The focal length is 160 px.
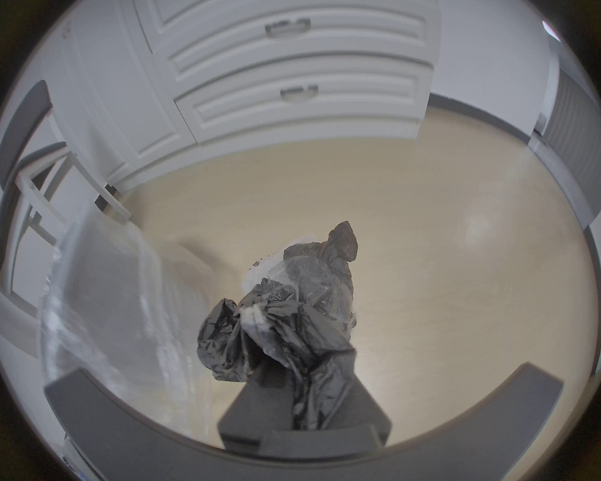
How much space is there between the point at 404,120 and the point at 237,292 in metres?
0.674

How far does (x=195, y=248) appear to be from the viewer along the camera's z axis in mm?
340

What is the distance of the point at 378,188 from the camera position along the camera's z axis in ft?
1.143

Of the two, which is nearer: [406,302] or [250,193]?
[406,302]

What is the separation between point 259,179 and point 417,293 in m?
0.450

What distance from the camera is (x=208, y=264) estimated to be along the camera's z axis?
311mm

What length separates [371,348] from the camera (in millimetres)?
198

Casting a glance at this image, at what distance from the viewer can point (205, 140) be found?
19.22 inches

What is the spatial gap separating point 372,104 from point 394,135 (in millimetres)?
144

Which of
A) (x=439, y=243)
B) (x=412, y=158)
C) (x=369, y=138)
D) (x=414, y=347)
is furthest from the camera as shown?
(x=369, y=138)

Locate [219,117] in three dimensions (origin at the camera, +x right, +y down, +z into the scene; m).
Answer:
(-0.266, -0.405, 0.417)

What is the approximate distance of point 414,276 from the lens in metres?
0.238

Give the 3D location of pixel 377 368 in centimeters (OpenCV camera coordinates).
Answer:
(11.0, 18.2, 18.2)

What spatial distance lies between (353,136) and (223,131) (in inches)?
17.59

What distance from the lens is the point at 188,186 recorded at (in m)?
0.490

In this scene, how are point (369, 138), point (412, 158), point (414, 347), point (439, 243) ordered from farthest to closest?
point (369, 138) → point (412, 158) → point (439, 243) → point (414, 347)

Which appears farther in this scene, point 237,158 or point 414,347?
point 237,158

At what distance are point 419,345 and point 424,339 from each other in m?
0.013

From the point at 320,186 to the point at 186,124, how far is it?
528 millimetres

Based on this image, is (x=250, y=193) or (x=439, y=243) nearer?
(x=439, y=243)

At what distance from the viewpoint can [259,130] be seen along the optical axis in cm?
47.7

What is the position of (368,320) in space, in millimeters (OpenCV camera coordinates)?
(103, 120, 219)

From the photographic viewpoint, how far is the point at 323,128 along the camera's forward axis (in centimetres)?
46.6
